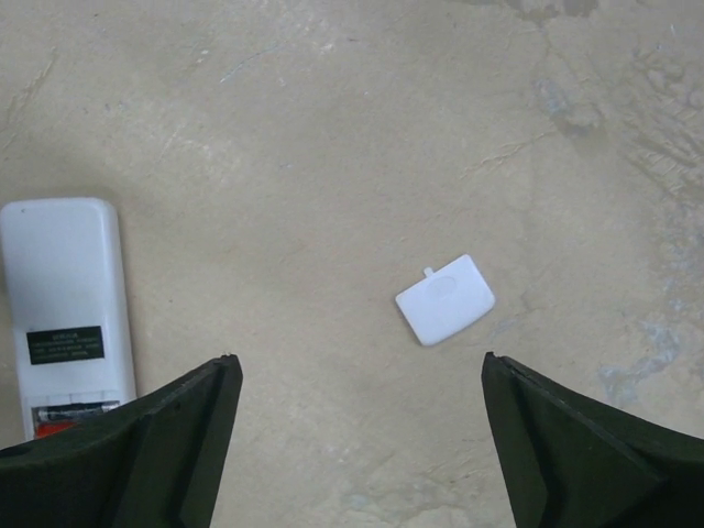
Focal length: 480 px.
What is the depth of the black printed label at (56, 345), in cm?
24.0
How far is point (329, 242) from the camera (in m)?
0.263
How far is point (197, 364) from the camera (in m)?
0.263
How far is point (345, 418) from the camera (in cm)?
27.2
